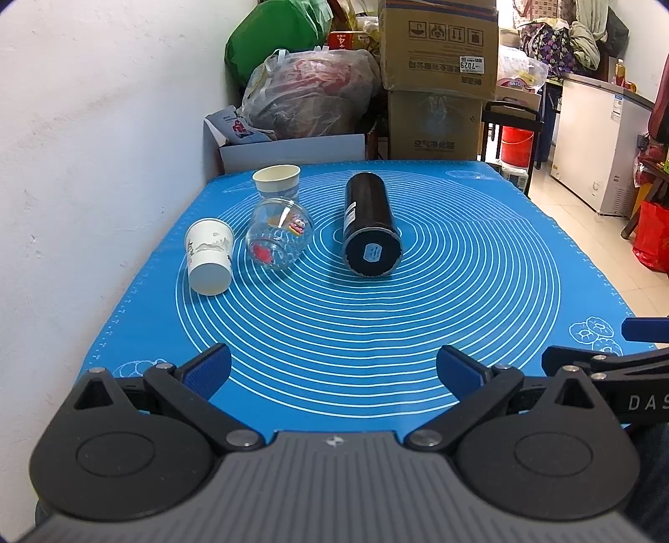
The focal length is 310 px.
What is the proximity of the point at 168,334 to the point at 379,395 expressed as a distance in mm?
234

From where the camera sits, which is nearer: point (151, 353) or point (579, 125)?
point (151, 353)

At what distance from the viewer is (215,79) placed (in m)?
0.689

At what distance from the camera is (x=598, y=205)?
1406 mm

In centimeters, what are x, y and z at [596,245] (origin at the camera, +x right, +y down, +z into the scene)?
(132.8, -13.4, 118.7)

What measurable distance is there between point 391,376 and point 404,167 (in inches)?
21.19

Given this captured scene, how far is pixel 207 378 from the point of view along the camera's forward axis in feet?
0.367

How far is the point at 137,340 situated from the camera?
11.79 inches

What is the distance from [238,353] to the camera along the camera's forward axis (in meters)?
0.285

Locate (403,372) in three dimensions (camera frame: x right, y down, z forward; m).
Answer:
(0.058, 0.088, 0.258)

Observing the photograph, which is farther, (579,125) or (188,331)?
(579,125)

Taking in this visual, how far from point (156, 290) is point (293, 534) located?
409mm

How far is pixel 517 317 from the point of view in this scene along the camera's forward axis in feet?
0.965

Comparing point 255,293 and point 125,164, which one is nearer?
point 255,293

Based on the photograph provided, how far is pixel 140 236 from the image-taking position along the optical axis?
0.436m

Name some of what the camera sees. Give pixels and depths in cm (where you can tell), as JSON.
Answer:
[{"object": "blue mat", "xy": [376, 334], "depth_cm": 29.6}, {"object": "white wall", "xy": [84, 146], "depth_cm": 28.9}, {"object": "clear glass cup", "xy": [277, 238]}, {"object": "white paper cup", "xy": [208, 260], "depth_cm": 32.8}, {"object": "filled plastic bag", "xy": [309, 96], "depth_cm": 68.9}, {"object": "black cylindrical flask", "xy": [370, 225], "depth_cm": 33.4}]

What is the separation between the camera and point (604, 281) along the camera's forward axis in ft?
1.055

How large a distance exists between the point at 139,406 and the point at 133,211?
450 mm
